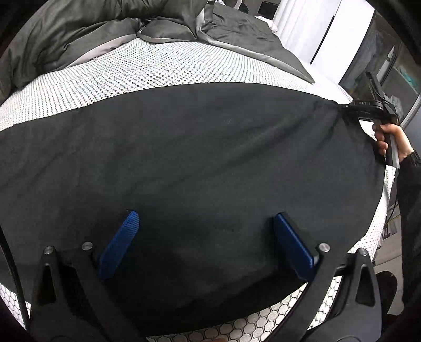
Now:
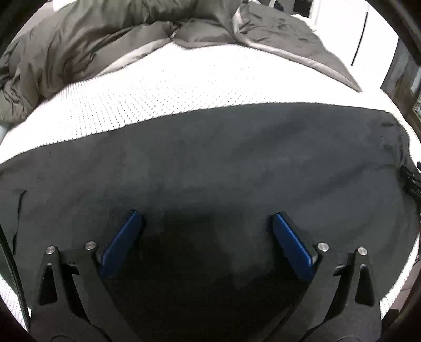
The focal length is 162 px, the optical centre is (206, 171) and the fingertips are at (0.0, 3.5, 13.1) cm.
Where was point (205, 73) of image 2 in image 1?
[168, 61]
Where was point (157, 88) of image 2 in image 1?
[125, 75]
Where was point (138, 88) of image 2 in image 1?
[107, 75]
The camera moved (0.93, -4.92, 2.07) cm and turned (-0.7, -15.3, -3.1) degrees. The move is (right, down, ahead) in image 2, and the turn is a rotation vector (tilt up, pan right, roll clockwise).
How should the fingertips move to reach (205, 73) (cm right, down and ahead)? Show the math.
In image 1: (168, 61)
Lens distortion: too large to triangulate
Depth: about 26.4 cm
Right of the camera: about -0.2 cm
Down from the camera: about -18.3 cm
Offset = (right, down, depth) - fingertips = (-0.2, -18.3, 26.4) - (0.0, 3.5, 13.1) = (-0.2, -21.8, 13.3) cm
Would closing now pinch that exact spot? no
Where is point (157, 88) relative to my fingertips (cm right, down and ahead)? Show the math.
In image 1: (125, 75)
Lens distortion: too large to triangulate
Depth: about 23.3 cm
Right of the camera: about -8.1 cm
Down from the camera: about -13.6 cm
Offset = (right, down, depth) - fingertips = (-8.1, -13.6, 23.3) - (0.0, 3.5, 13.1) = (-8.1, -17.1, 10.2) cm
Would closing now pinch that exact spot? no
